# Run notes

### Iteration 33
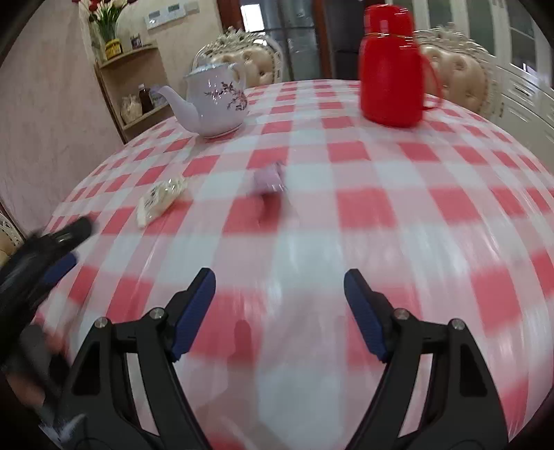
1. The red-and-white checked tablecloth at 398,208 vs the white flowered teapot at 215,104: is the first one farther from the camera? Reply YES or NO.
NO
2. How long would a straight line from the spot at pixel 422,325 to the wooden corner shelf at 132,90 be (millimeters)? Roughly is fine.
That's roughly 1282 millimetres.
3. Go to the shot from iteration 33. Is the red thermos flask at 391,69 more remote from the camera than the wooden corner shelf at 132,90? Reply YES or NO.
NO

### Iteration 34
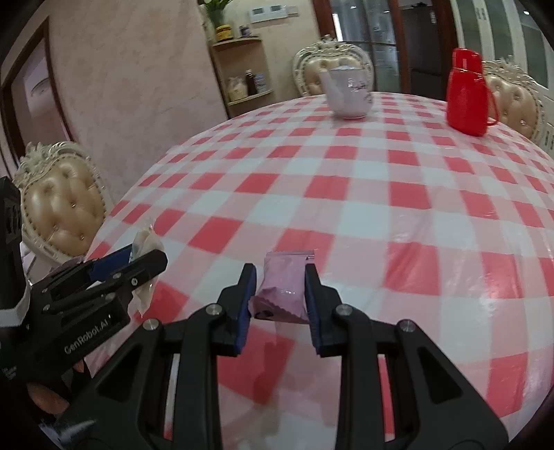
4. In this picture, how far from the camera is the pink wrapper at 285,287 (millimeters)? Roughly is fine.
It's about 105 millimetres away.
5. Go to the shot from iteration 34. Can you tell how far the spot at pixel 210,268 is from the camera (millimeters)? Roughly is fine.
Roughly 208 millimetres from the viewpoint.
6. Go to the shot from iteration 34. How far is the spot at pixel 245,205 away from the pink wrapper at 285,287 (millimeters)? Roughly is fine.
roughly 191 millimetres
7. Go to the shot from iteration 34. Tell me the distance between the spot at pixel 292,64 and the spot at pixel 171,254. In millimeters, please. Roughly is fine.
My estimate is 1394 millimetres.
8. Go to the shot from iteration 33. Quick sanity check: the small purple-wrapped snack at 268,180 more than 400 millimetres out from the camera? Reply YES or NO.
NO
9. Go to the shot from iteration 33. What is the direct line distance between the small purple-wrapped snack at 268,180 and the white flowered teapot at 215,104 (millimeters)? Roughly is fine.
They're about 222 millimetres apart.
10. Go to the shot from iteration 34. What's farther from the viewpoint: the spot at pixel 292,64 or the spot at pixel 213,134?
I think the spot at pixel 292,64.
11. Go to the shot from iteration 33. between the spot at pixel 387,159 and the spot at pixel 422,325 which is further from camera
The spot at pixel 387,159 lies farther out.
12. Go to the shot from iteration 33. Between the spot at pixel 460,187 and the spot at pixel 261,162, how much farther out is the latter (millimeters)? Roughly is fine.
Around 96 millimetres, I think.
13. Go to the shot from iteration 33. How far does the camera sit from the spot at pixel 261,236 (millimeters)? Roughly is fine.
190 millimetres.
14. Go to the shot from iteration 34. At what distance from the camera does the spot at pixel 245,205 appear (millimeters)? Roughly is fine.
Approximately 282 millimetres.
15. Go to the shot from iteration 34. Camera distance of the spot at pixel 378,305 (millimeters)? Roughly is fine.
That's 142 millimetres.
